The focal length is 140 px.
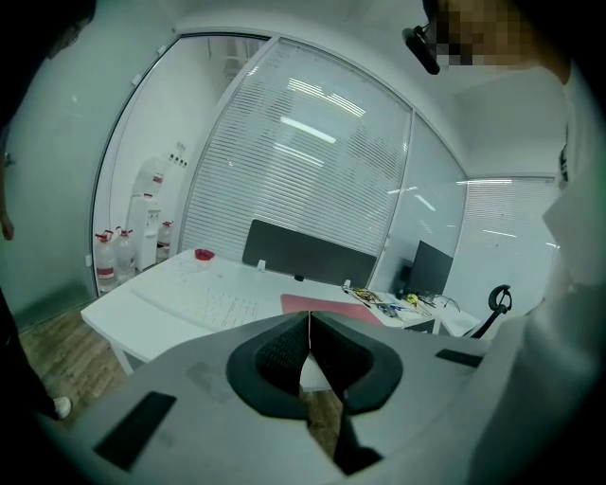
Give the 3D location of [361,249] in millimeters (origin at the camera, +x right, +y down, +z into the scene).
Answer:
(363, 46, 895)

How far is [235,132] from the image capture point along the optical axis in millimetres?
594

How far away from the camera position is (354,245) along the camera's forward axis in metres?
0.877

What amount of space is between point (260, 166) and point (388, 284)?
3.925 feet

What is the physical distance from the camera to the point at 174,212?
581 millimetres

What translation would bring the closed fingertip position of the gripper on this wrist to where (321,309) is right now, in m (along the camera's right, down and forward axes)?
(0.056, 0.215, 0.431)

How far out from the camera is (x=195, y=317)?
27.4cm

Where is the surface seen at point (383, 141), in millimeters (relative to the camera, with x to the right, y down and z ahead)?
(544, -700, 797)

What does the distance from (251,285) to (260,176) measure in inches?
20.79

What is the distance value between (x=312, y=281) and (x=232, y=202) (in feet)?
2.003

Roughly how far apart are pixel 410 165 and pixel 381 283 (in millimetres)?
947

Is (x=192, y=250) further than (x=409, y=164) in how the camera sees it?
No

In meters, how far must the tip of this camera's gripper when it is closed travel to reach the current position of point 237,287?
0.475

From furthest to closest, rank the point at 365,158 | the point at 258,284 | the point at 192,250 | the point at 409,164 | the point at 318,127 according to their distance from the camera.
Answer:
the point at 409,164 → the point at 365,158 → the point at 318,127 → the point at 192,250 → the point at 258,284

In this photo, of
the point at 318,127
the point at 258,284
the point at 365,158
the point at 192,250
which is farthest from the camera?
the point at 365,158

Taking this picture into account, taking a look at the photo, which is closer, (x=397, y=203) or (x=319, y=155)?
(x=319, y=155)

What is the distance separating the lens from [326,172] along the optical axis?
75.1 cm

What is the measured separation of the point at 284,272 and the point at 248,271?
0.628ft

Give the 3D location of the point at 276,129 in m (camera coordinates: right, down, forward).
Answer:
(-0.152, -0.607, 0.642)

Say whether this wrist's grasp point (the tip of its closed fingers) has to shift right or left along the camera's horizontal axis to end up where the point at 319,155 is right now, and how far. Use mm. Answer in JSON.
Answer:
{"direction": "right", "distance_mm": 71}

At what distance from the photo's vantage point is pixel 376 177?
0.830 m

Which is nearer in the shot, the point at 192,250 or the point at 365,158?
the point at 192,250

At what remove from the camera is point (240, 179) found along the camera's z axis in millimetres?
654

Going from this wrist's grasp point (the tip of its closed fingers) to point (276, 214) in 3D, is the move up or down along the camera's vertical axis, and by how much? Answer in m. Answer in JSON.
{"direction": "up", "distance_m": 0.200}

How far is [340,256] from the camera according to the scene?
0.815 metres

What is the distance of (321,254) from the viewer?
0.784 meters

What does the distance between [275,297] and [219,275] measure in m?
0.245
